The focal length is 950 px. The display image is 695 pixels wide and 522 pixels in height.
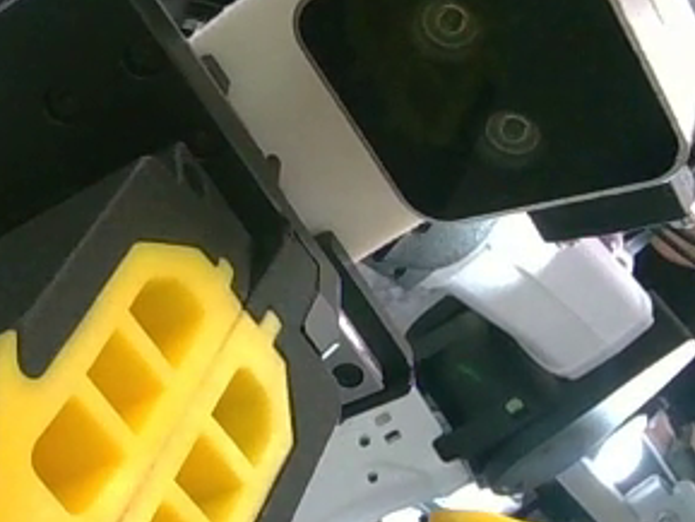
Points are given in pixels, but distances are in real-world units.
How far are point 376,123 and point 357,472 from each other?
37.0 centimetres

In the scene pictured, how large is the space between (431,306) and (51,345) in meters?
0.42

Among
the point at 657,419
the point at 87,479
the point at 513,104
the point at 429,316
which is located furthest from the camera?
the point at 657,419

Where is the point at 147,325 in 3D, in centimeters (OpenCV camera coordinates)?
(-2.7, 0.9, 12.5)

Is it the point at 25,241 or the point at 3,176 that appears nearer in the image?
the point at 25,241

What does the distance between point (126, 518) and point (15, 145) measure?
0.222 feet

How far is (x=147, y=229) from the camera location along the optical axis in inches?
4.77

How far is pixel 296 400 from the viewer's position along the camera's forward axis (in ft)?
0.46

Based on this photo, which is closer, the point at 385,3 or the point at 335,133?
the point at 385,3

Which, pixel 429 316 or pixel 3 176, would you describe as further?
pixel 429 316

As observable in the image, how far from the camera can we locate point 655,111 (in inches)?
4.85

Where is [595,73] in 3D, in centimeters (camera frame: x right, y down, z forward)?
(3.0, -2.3, 12.2)

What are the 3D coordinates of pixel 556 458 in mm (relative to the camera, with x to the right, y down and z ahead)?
(101, 97, 496)

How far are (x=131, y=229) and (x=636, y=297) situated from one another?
1.234 ft

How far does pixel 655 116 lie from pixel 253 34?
2.40 inches

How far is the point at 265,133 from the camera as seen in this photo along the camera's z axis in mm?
156

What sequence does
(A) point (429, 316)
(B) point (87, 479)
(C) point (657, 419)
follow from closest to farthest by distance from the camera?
(B) point (87, 479) → (A) point (429, 316) → (C) point (657, 419)

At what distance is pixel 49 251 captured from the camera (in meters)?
0.11

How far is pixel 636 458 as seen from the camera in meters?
0.91

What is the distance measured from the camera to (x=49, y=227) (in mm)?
122

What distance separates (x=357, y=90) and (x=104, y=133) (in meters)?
0.04

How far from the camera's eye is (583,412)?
0.47 meters

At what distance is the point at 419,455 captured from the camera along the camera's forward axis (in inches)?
19.06
